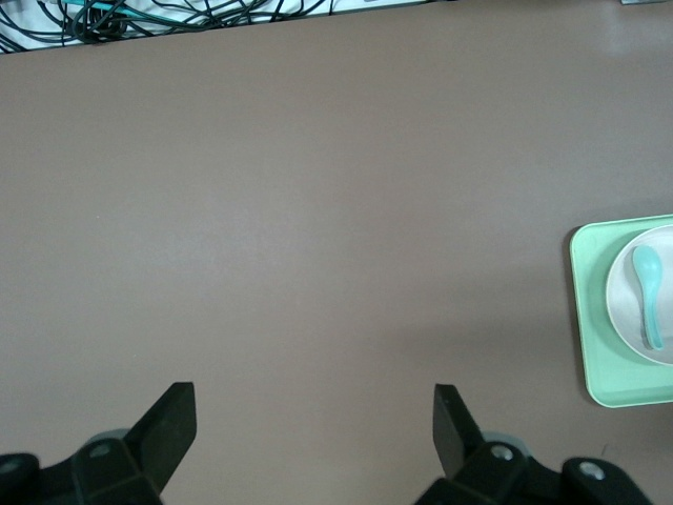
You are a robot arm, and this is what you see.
Say how far the spot at pixel 363,314 is from the spot at pixel 264,157. (Unit: centimetres) Roughly is fine. Answer in a sentence.
The distance is about 28 centimetres.

how far between the spot at pixel 380,464 and the spot at pixel 318,281
(Unit: centimetres) Roughly is fine. Answer in a sentence.
My estimate is 29 centimetres.

For this image, determine the depth of the spot at pixel 380,464. (Unit: centimetres) Roughly is fine. Tell me briefly.
60 centimetres or so.

Could you estimate how far the spot at pixel 487,108 is from the camera, in centimetres? Roughly is fine. Answer in a sentence.
It's roughly 60 centimetres from the lens.

Estimate the camera's range to the spot at pixel 140,19. (Unit: centimetres) Roughly is fine. Tell me briefly.
Somewhere near 61 centimetres.

How far is the spot at pixel 318,281 from me, looking through this camera, in centimetres? Roughly is fine. Tell me briefly.
Estimated at 60 centimetres.

